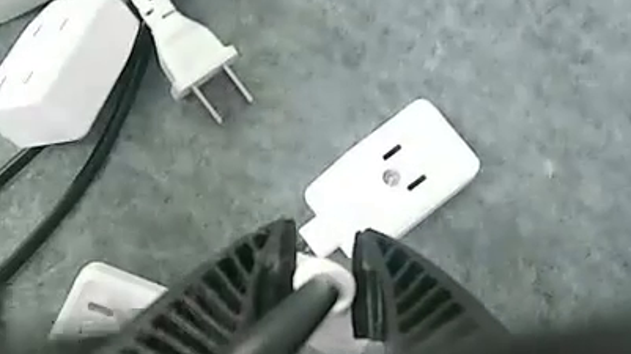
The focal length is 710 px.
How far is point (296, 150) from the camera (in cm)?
24.1
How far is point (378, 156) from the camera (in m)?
0.22
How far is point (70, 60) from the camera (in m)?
0.21
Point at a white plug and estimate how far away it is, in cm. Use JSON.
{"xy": [46, 93], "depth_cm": 20.0}
